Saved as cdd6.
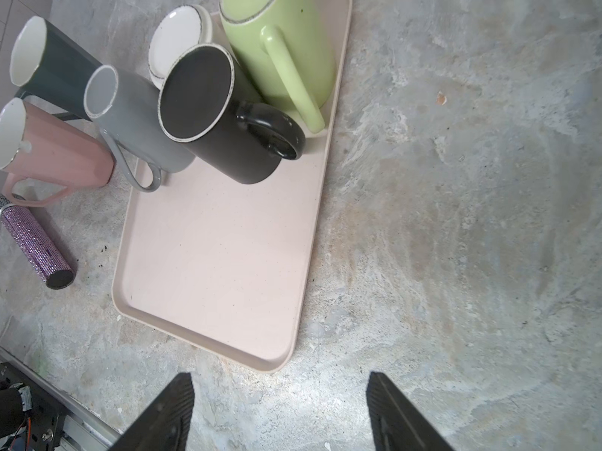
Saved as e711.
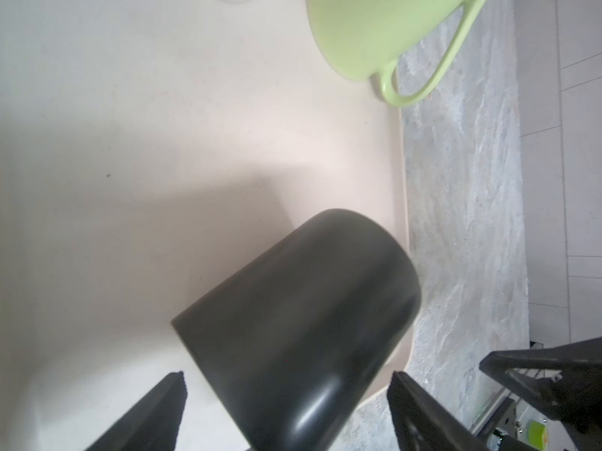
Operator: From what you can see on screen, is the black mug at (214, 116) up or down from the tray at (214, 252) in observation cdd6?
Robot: up
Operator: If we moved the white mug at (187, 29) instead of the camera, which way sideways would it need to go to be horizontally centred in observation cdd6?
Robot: right
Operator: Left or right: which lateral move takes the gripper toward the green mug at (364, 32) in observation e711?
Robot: right
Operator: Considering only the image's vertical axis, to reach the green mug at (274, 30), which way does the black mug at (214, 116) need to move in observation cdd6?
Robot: up
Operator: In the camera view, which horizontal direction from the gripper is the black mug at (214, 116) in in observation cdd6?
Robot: left
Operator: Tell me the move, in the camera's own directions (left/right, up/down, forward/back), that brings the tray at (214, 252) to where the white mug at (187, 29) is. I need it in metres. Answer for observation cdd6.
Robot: 0.011 m left, 0.200 m up, 0.059 m back
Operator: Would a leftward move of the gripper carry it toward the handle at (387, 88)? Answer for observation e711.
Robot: nope
